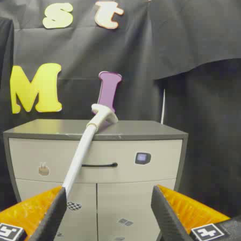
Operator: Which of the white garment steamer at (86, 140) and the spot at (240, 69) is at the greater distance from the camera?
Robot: It's the spot at (240, 69).
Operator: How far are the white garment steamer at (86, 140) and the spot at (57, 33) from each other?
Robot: My estimate is 88.6 cm.
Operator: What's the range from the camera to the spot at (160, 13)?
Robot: 82.8 cm or so.
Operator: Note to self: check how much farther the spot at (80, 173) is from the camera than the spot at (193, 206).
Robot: The gap is 33.7 cm.
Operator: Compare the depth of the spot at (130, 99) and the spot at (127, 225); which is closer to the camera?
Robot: The spot at (127, 225) is nearer.
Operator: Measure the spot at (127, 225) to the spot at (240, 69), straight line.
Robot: Just about 74.6 cm.
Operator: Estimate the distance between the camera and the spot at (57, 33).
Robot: Looks like 88.9 cm.
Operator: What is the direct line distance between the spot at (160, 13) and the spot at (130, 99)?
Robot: Somewhere around 66.3 cm.
